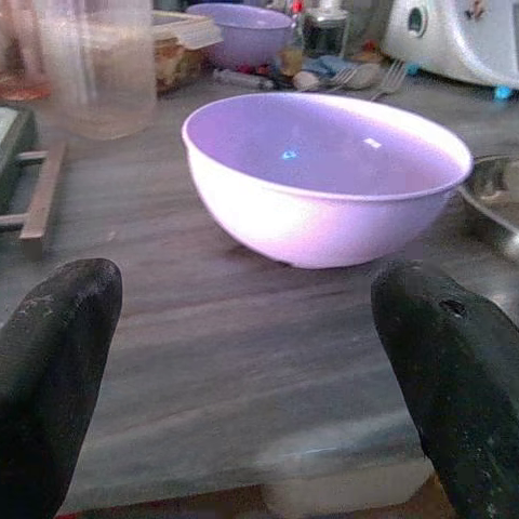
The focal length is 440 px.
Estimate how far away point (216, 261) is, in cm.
22.9
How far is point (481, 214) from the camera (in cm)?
23.8
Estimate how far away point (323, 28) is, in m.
0.609
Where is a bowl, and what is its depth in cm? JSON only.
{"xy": [323, 172], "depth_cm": 27.1}
